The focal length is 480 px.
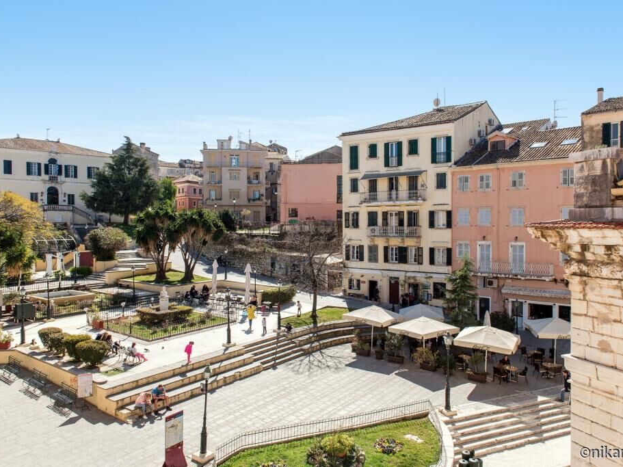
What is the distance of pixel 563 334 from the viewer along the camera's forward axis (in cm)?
2076

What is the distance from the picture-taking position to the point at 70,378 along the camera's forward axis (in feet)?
65.2

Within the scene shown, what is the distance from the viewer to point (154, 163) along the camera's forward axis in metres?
74.5

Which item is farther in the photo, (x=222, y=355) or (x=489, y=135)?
(x=489, y=135)

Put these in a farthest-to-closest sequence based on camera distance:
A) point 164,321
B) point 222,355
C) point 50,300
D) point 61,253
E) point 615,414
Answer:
point 61,253
point 50,300
point 164,321
point 222,355
point 615,414

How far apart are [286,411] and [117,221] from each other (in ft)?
168

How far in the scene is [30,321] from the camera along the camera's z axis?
29.8 m

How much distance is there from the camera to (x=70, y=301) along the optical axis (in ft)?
110

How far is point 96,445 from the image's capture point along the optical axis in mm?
15521

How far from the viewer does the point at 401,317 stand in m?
25.7

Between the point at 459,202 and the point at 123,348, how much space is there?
75.7 ft

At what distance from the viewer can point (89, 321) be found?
2895 cm

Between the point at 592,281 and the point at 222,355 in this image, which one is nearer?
the point at 592,281

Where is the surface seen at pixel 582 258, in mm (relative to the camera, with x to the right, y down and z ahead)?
(4523, 422, 7954)

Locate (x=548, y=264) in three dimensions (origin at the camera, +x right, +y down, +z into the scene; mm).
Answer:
(14654, 1942, 29450)

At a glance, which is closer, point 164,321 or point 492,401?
point 492,401

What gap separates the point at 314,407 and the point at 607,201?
13213mm

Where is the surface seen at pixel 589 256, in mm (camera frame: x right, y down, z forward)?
(4576, 382, 7828)

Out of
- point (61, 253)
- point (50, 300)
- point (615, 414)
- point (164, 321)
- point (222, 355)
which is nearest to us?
point (615, 414)

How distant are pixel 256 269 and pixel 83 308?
54.0 feet

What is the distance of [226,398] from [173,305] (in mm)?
12226

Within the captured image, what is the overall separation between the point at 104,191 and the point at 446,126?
39743mm

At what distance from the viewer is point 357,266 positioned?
3796 cm
